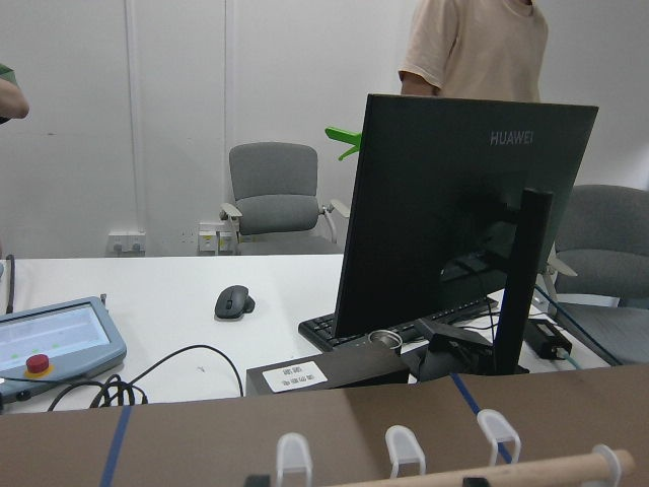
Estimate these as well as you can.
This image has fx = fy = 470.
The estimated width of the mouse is seven centimetres.
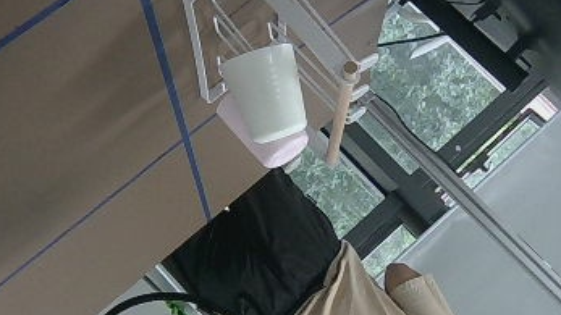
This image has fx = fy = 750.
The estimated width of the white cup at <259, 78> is six centimetres.
